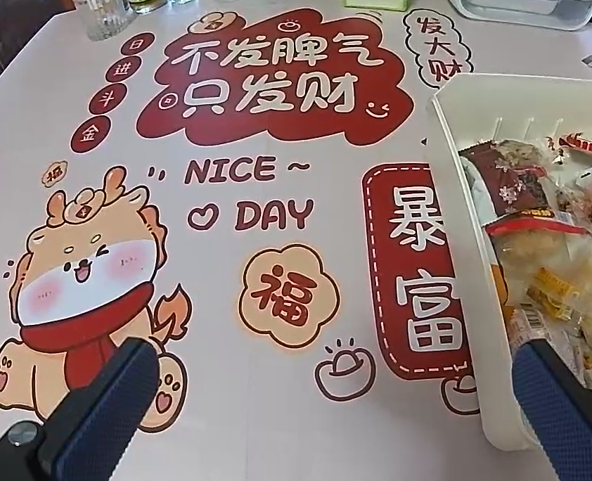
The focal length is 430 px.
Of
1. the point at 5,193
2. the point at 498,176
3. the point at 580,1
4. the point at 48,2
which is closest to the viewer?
the point at 498,176

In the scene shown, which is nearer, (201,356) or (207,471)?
(207,471)

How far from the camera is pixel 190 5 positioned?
626mm

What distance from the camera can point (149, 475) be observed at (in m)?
0.269

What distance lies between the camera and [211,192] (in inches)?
15.83

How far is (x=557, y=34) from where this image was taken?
1.715 feet

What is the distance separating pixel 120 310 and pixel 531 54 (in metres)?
0.586

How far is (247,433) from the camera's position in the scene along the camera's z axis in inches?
11.13

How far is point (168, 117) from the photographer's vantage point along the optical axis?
0.469 meters

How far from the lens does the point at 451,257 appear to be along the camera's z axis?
0.340 metres

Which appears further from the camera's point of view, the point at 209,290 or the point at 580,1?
the point at 580,1

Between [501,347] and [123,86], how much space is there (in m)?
0.525

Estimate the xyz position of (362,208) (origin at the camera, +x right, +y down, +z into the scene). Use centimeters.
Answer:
(5.8, -2.8, 37.7)

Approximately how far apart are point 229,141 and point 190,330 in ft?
0.667

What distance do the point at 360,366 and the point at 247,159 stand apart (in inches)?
8.95

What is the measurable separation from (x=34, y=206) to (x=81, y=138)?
103mm

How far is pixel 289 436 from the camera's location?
0.280m

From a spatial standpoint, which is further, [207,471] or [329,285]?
[329,285]

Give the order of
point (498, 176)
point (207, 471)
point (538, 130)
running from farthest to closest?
point (538, 130)
point (498, 176)
point (207, 471)

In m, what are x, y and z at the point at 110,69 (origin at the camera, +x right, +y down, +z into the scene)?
(-0.270, -0.240, 0.545)

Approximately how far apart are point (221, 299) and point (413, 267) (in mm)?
156

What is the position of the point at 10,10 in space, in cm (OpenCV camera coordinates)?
(-121.8, -92.8, 131.9)

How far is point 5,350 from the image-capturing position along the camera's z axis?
328 mm
